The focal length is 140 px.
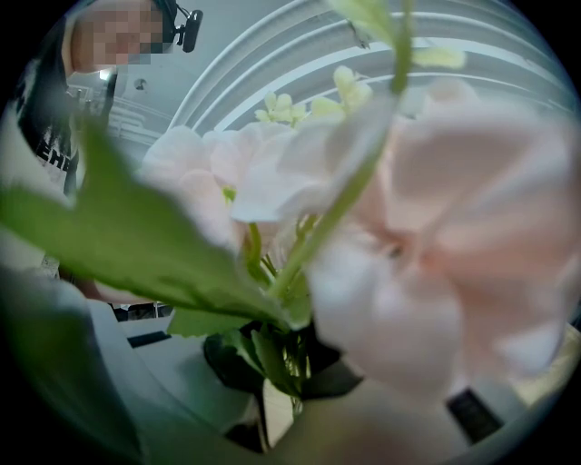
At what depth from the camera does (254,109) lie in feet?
2.60

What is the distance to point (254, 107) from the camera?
0.78 meters
